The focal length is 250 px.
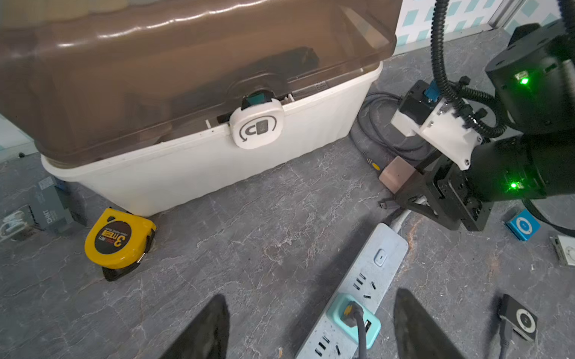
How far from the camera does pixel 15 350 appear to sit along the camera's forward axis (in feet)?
0.973

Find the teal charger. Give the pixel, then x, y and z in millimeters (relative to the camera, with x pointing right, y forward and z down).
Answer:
[371, 333], at (93, 274, 155)

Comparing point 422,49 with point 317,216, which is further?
point 422,49

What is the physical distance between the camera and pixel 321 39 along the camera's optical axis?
21.4cm

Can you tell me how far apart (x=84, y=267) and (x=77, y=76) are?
256 millimetres

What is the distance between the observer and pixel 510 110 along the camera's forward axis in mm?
170

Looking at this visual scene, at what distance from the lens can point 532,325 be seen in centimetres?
30.4

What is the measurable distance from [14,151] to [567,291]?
808 millimetres

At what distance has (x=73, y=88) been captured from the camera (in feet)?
0.557

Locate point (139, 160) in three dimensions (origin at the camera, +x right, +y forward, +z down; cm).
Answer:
(-12.4, 22.6, -1.6)

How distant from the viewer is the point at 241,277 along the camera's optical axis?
33.0cm

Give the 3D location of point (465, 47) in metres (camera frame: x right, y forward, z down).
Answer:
(0.461, 0.598, -0.319)

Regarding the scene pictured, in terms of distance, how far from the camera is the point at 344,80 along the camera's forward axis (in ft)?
0.849

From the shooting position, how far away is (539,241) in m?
0.359

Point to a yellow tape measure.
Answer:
(119, 238)

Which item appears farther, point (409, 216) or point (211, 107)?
point (409, 216)

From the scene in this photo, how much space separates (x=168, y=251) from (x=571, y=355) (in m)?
0.517

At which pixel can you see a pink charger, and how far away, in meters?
(398, 177), 0.373 meters

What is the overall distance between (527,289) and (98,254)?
0.543 m

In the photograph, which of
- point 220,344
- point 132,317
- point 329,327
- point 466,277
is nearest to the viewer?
point 220,344
